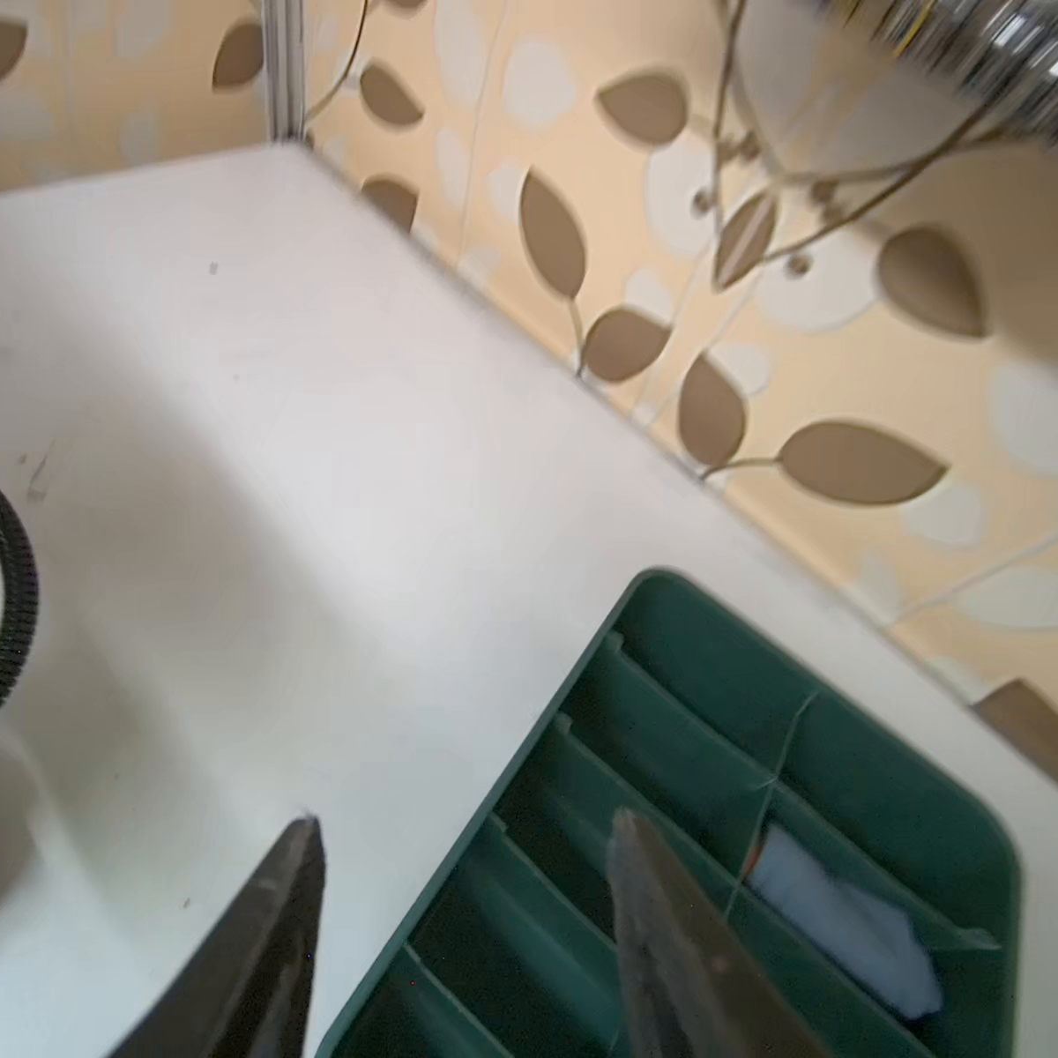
What's the distance to the green tray at (x=641, y=587) from the camera position? Answer in a sentence. Answer: The distance between the lens and the green tray at (x=641, y=587) is 0.364 metres.
the pale grey-blue sock at (x=844, y=924) how wide
Answer in a sentence. Answer: In reality, the pale grey-blue sock at (x=844, y=924) is 0.039 metres wide.
how far the pale grey-blue sock at (x=844, y=924) from the green tray at (x=641, y=587)
Answer in a sentence. Answer: The real-world distance between the pale grey-blue sock at (x=844, y=924) and the green tray at (x=641, y=587) is approximately 0.182 metres.
What depth would a depth sensor at the camera report for the pale grey-blue sock at (x=844, y=924)? Answer in a sentence. Answer: The distance between the lens and the pale grey-blue sock at (x=844, y=924) is 0.293 metres.
